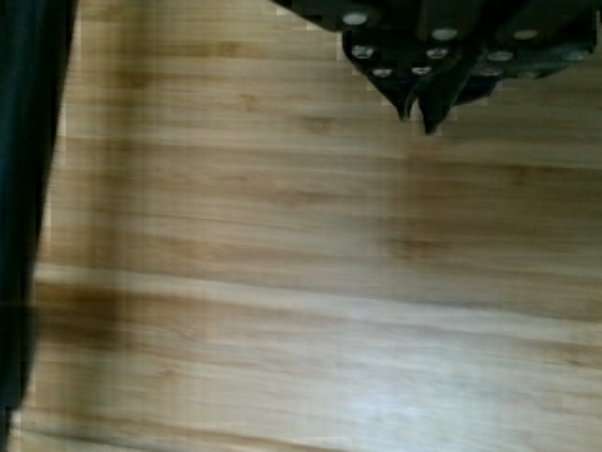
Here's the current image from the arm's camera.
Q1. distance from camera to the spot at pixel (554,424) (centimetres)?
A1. 18.9 cm

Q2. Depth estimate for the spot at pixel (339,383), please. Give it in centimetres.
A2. 20.4 cm

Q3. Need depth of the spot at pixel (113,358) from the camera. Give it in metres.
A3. 0.222 m

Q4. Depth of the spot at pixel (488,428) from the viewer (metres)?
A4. 0.193 m

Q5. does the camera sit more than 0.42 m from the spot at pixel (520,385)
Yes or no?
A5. no

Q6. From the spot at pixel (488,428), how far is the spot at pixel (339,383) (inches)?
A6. 2.0 in

